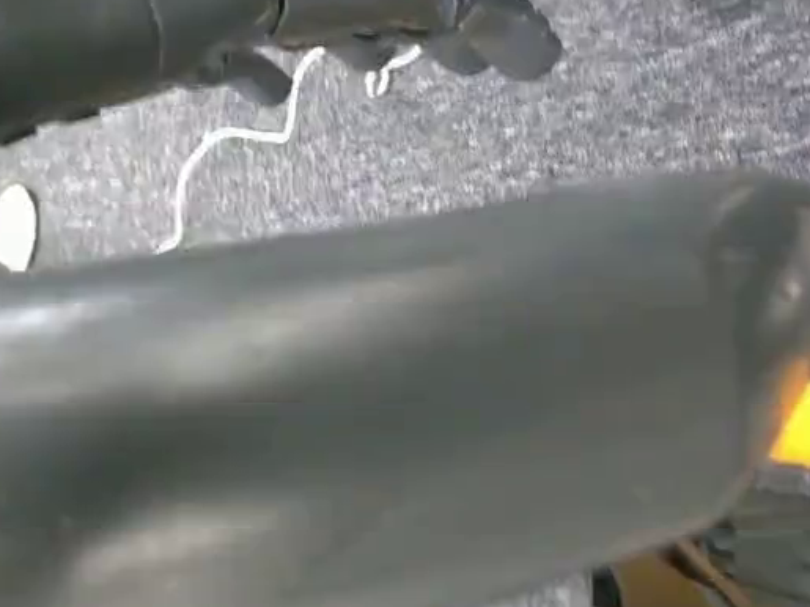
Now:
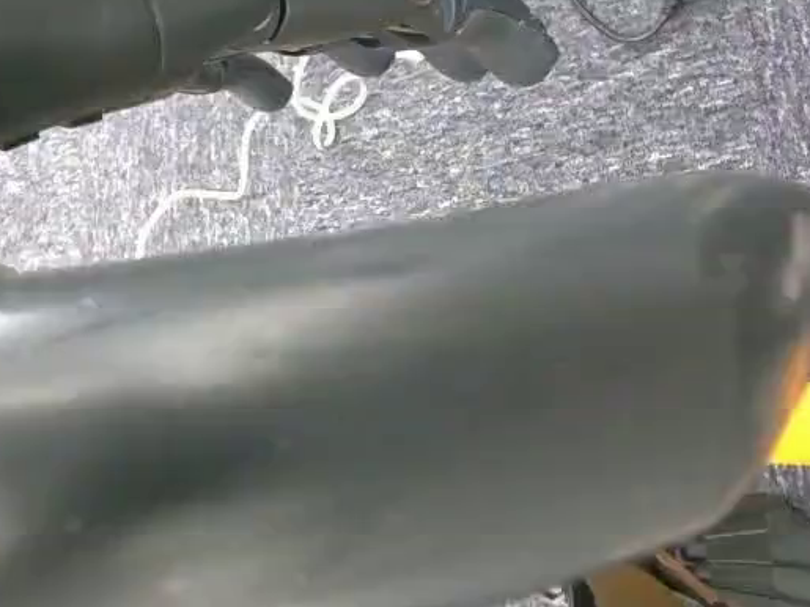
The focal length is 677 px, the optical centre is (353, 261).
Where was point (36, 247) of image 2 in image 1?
[79, 173]
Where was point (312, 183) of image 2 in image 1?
[360, 131]
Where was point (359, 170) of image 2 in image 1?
[410, 122]
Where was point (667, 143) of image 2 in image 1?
[744, 121]
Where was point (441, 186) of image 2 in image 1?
[494, 146]
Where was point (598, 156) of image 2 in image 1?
[666, 129]
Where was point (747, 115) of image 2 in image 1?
out of view
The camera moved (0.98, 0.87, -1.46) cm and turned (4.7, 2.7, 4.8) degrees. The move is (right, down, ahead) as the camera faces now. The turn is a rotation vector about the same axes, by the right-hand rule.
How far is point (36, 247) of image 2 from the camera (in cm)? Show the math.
Same point in image 1: (79, 173)
Lens distortion: small
Without the rotation = (79, 173) rotated by (-4.7, -2.7, -4.8) degrees = (39, 253)
Parallax in y = 253 - 247 = 6 px, too small to triangulate
Depth by eye ~ 107.0 cm
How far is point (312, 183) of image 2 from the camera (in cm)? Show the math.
Same point in image 1: (360, 131)
Lens distortion: small
Without the rotation = (360, 131) rotated by (-4.7, -2.7, -4.8) degrees = (320, 189)
Parallax in x = 320 - 312 = 8 px, too small to triangulate
Depth by eye ~ 77.6 cm
